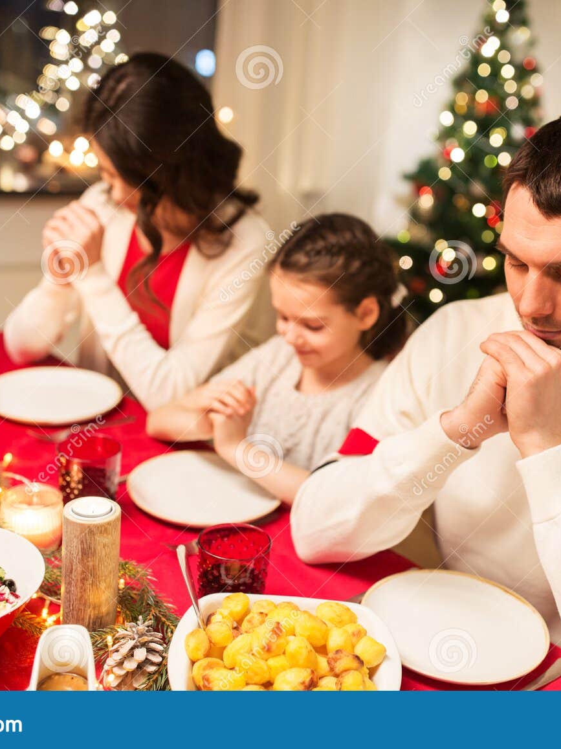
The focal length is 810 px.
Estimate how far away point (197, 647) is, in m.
1.007
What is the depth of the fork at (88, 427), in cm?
172.2
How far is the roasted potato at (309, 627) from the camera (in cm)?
103.7
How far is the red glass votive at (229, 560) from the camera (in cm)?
119.7
